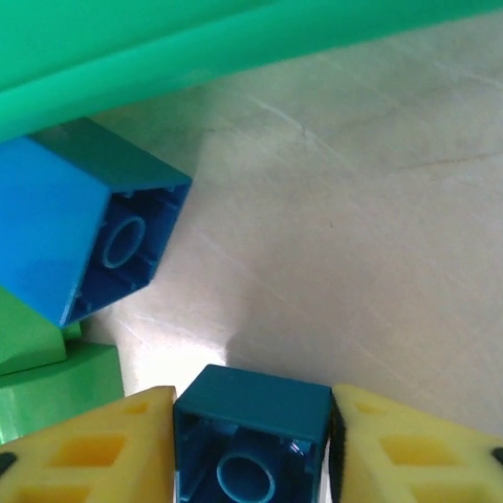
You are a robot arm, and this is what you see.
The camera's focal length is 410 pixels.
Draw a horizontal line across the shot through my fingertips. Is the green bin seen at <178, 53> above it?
yes
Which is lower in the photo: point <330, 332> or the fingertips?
the fingertips
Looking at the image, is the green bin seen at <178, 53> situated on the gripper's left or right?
left
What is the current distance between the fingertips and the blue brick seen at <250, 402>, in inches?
0.2
